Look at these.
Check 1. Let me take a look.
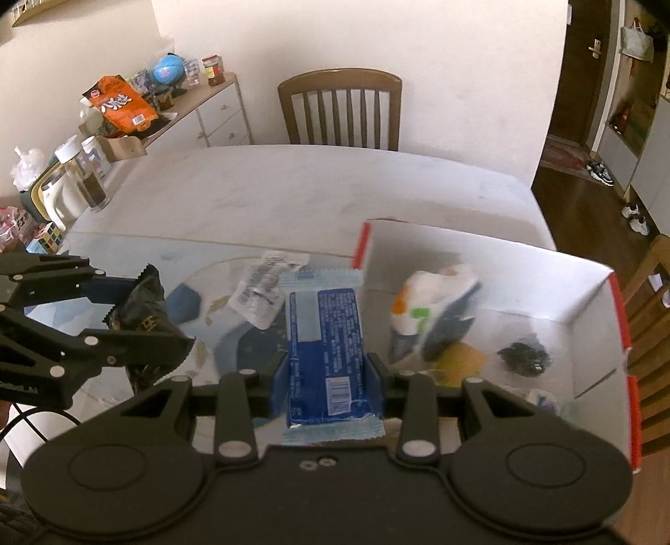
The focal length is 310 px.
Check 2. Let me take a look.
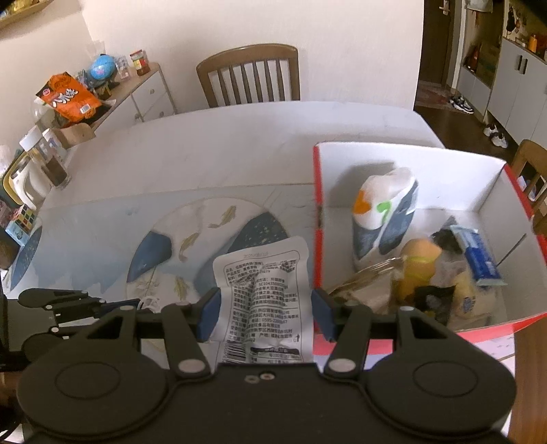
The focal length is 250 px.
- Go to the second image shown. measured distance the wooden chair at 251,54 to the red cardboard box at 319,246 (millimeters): 965
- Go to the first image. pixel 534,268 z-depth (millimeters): 268
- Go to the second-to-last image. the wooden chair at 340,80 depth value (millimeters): 839
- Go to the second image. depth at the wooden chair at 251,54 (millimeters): 800
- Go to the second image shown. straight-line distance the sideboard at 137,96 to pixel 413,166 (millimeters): 989
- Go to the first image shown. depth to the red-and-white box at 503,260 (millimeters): 271
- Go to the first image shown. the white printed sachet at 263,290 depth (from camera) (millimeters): 372
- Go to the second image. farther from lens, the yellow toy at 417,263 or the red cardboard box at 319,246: yellow toy
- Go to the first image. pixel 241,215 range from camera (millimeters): 460
